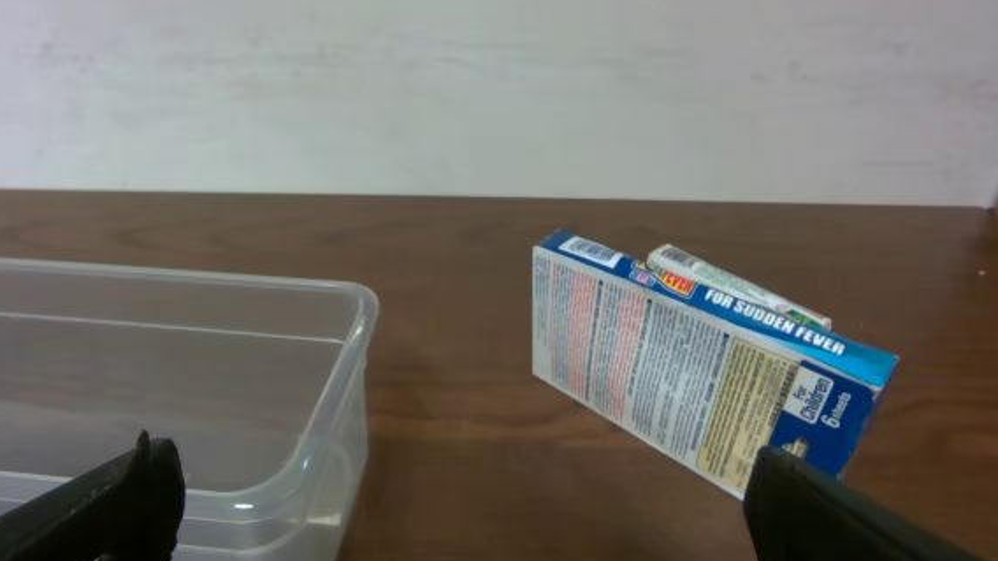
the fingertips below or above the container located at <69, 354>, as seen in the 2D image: Below.
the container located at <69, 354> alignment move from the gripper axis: Left by 22.9 centimetres, down by 10.3 centimetres.
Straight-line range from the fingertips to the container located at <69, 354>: 32.5 centimetres.
